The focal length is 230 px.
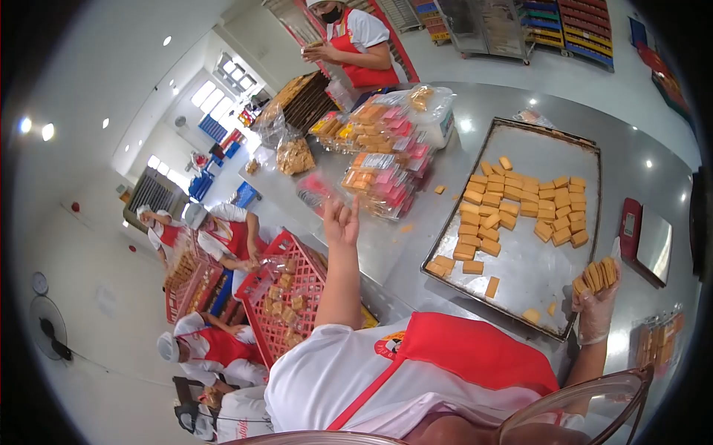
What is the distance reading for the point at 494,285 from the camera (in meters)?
0.34

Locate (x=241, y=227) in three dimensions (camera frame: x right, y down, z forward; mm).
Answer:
(-835, 17, 1439)

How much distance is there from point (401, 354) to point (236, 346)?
1.46 meters

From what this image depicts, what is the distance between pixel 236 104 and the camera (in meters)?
5.03

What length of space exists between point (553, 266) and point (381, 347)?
334 mm

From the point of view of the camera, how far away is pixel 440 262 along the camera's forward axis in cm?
41.2

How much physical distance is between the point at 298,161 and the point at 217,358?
1.35 metres

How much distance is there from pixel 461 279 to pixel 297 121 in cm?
101.6

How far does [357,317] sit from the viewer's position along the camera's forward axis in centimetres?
43.4

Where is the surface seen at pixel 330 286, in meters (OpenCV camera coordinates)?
(-0.062, 0.125, 0.445)

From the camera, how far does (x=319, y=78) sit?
987mm

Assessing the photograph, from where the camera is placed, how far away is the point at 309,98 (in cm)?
100.7

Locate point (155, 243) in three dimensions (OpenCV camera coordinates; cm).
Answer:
(-232.3, 20.8, 177.0)

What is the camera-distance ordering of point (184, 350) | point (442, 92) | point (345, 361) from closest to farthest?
point (345, 361), point (442, 92), point (184, 350)

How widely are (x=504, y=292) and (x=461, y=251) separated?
4.47 inches

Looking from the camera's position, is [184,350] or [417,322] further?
[184,350]

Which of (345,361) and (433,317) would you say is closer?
(345,361)

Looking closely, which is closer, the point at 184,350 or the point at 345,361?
the point at 345,361

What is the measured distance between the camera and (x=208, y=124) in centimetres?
538.7

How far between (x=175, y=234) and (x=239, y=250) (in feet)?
3.44

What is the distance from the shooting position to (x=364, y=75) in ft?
3.28

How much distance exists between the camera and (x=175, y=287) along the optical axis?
1.52m

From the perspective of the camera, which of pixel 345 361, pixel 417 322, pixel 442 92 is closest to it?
pixel 345 361
